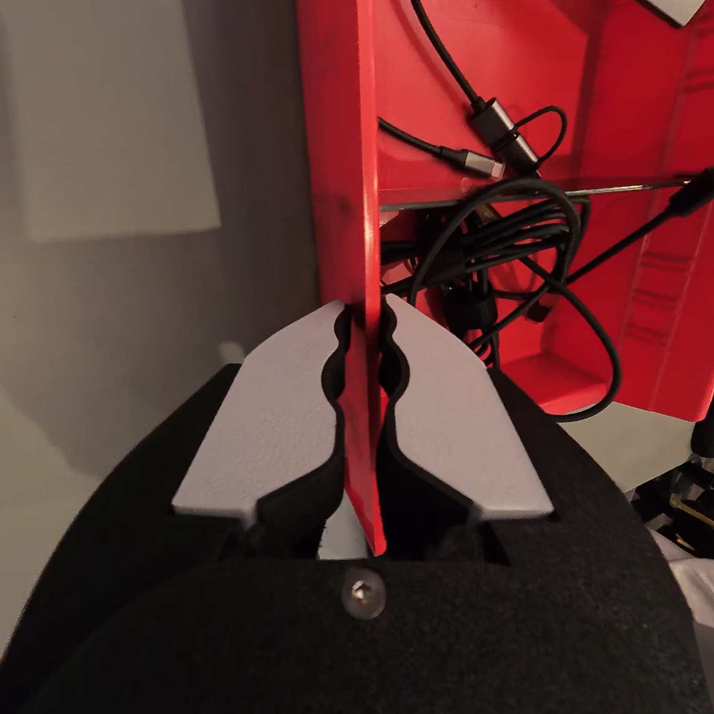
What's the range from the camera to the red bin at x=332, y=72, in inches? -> Around 4.5 inches.
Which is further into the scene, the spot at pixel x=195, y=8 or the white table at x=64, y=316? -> The white table at x=64, y=316 is farther.
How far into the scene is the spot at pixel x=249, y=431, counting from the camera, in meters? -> Roughly 0.079 meters.
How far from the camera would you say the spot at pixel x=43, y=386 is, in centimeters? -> I'd say 18.3 centimeters.
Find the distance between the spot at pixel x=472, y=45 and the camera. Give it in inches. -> About 7.0 inches.
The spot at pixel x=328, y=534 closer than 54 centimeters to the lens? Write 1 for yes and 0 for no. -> 1
